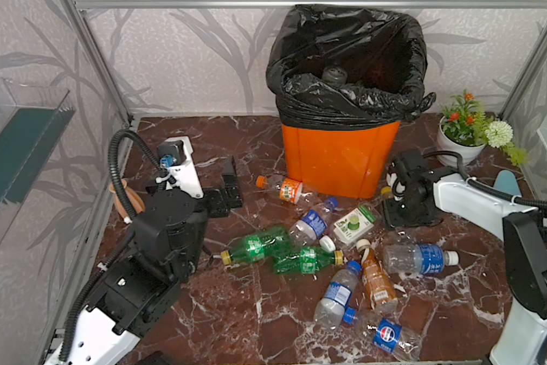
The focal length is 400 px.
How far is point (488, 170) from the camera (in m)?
1.09
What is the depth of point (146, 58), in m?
1.11
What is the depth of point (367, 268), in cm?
87.6
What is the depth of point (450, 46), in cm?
109.9
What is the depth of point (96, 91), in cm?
112.0
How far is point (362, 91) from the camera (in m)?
0.73
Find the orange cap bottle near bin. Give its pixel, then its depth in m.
(293, 191), 0.992 m
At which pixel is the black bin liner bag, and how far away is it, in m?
(338, 68), 1.038 m
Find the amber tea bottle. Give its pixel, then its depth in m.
(373, 271), 0.859 m
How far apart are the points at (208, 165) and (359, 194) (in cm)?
42.5
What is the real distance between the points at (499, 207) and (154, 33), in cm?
91.0
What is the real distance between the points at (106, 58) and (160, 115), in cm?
23.1
